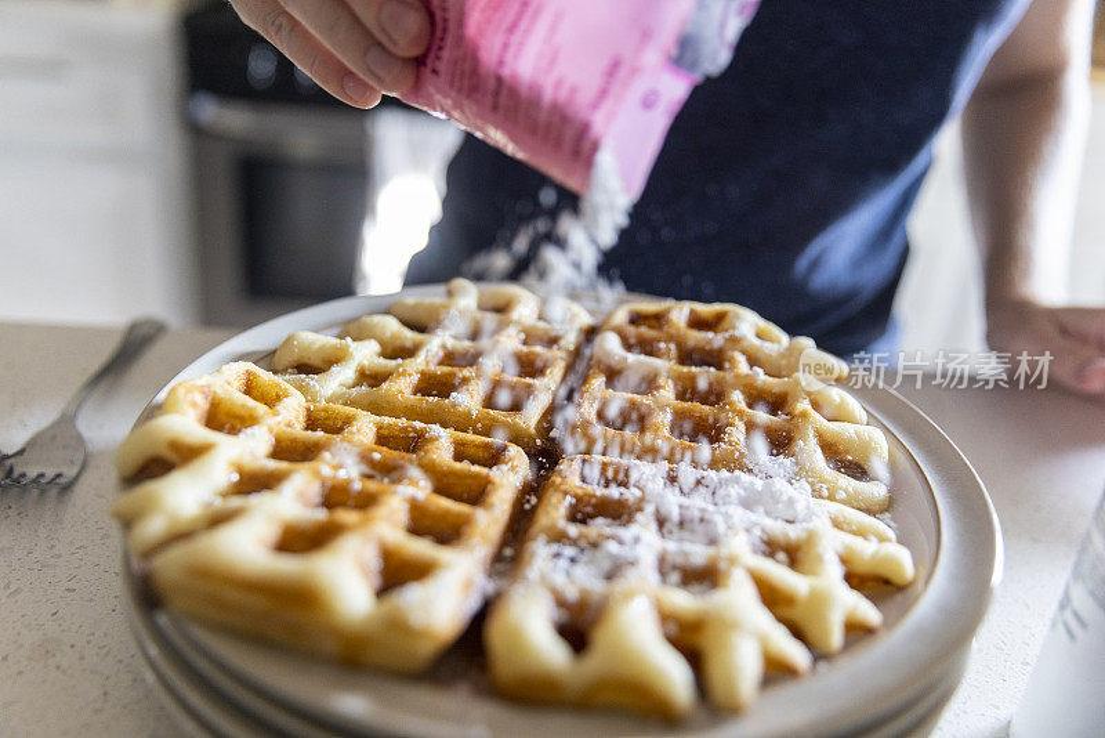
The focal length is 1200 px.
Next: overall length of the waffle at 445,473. about 18.0 cm
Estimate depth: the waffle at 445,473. about 29.8 cm
